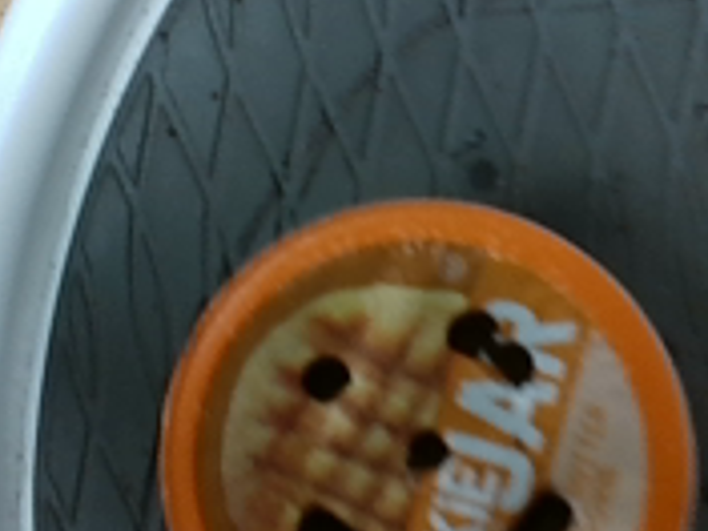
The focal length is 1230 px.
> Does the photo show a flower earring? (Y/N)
N
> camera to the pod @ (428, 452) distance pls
12.2 cm
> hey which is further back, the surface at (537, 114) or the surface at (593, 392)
The surface at (537, 114)
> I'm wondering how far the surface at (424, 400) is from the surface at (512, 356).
1.0 cm
